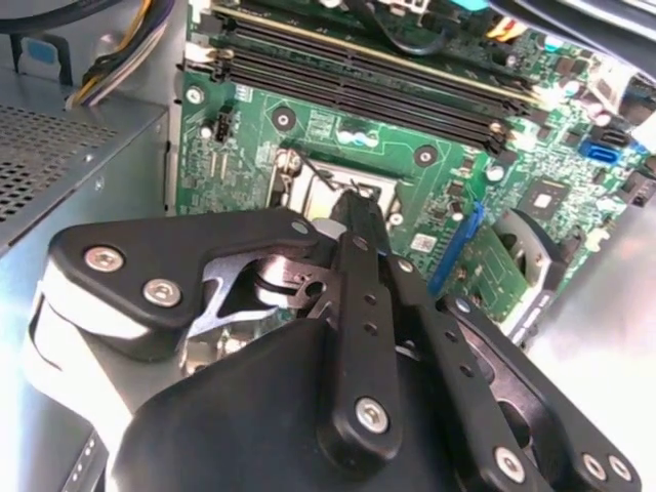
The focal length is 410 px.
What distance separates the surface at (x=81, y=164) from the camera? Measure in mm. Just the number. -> 148
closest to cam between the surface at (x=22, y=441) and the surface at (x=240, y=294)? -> surface at (x=240, y=294)
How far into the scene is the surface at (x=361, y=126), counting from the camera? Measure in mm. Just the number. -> 205
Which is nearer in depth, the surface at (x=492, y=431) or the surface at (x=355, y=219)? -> surface at (x=492, y=431)
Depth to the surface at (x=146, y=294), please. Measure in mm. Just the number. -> 69
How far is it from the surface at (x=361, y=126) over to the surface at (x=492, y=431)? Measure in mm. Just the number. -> 163
